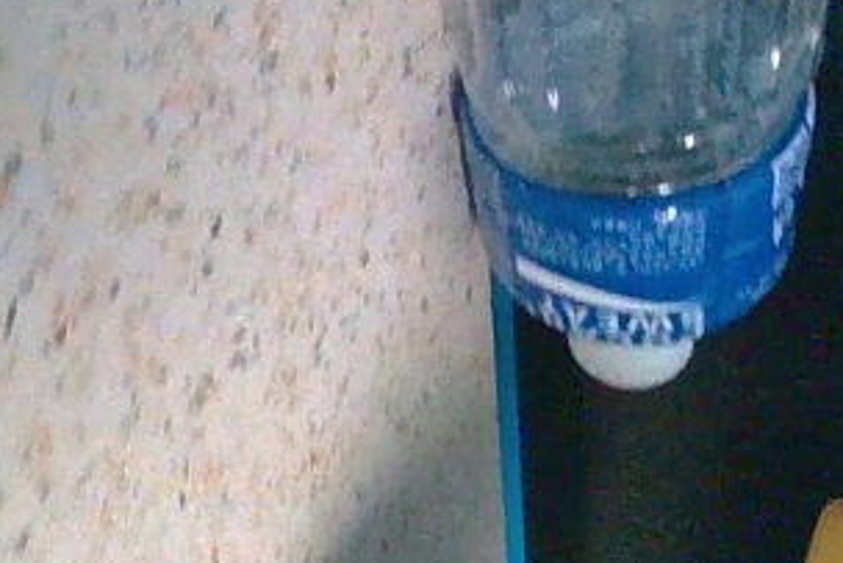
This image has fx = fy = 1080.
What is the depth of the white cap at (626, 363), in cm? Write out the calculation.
Real span: about 2.4 cm
Edges: (577, 362), (685, 365)
Apparent span = sqrt((685 - 577)^2 + (365 - 362)^2) = 108 px
Depth = focal length * real span / apparent span = 1080 * 2.4 / 108 = 24.0 cm
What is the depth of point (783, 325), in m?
0.272
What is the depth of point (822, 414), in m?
0.282
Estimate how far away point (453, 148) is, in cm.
22.4
